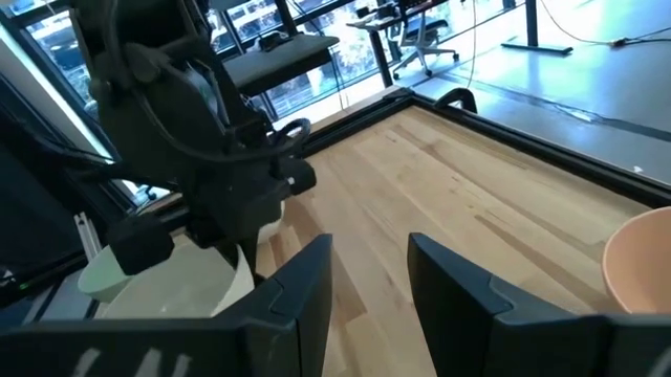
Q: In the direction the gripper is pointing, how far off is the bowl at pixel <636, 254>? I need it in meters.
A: About 0.143 m
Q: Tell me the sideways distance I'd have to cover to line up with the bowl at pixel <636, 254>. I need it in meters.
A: 0.229 m to the right
